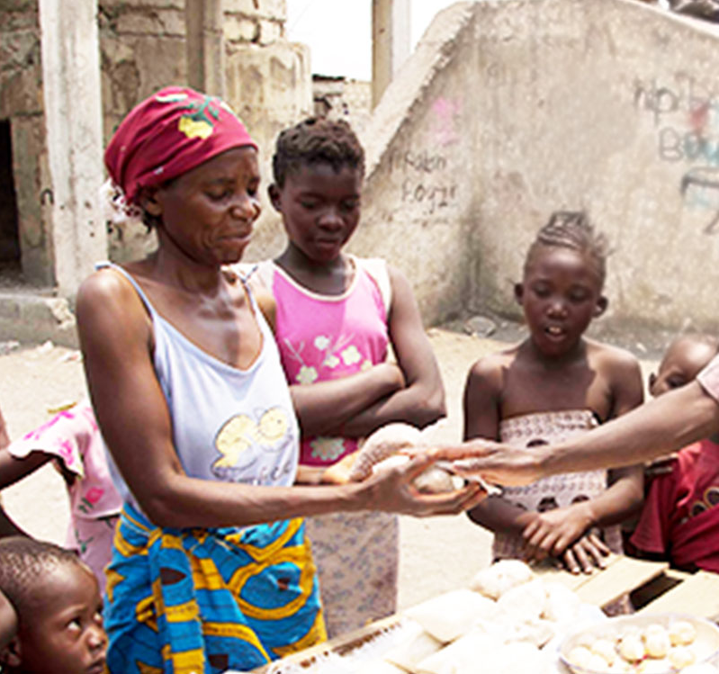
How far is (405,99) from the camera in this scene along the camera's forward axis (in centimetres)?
771

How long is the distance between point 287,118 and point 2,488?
9562mm

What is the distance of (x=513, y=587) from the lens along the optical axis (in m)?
1.83

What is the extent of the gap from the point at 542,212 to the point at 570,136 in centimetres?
72

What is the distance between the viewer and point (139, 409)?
1.60 m

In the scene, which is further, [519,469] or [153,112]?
[519,469]

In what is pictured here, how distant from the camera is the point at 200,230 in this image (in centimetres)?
176

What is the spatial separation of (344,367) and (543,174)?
6.16 meters

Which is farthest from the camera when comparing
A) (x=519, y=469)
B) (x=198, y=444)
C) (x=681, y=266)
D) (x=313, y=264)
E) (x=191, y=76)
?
(x=191, y=76)

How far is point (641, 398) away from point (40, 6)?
7.31m

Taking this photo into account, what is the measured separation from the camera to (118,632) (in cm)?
174

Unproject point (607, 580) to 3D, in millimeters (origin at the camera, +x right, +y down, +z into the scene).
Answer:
(567, 556, 2038)

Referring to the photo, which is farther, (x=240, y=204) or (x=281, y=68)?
(x=281, y=68)

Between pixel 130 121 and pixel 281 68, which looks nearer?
pixel 130 121

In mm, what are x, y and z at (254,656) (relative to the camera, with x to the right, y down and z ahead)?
(-204, 618, 1728)

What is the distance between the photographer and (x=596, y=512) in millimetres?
2327

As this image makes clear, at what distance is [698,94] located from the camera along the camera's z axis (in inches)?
277

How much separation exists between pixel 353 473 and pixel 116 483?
0.51 metres

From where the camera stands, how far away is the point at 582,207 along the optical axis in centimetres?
790

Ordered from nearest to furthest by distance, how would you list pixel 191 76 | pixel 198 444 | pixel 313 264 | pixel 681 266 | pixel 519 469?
pixel 198 444
pixel 519 469
pixel 313 264
pixel 681 266
pixel 191 76

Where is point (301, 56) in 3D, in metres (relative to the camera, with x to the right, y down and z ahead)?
(-0.74, -3.54, 11.26)

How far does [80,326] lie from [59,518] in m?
3.09

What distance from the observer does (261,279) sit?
8.10 feet
